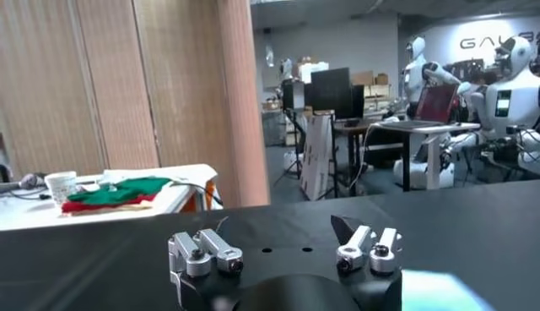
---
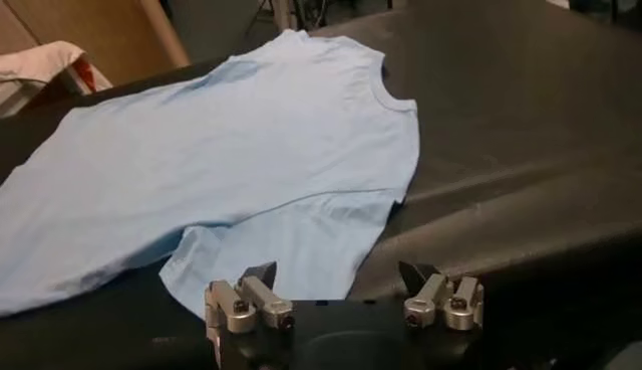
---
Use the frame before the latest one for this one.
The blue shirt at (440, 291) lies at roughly 0.33 m from the camera.
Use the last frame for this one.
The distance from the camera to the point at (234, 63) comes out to 0.58 m.
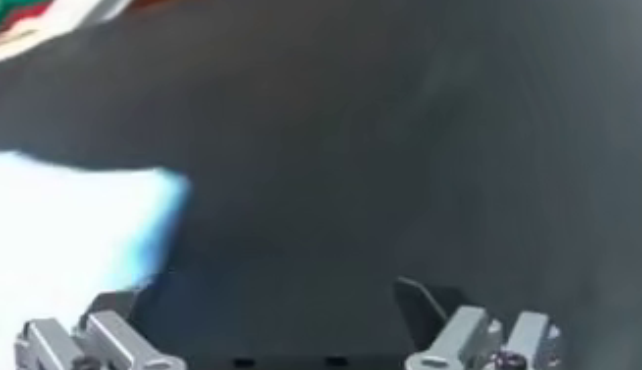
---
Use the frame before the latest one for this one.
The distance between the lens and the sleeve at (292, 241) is 0.29 m.
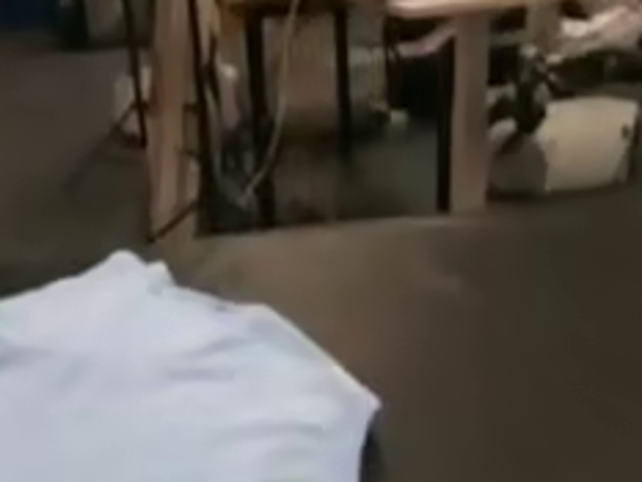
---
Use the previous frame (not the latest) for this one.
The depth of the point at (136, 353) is 0.17 m.
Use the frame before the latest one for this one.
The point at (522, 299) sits 0.26 m from the camera.
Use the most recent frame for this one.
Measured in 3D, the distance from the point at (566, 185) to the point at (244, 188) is 1.05 m.
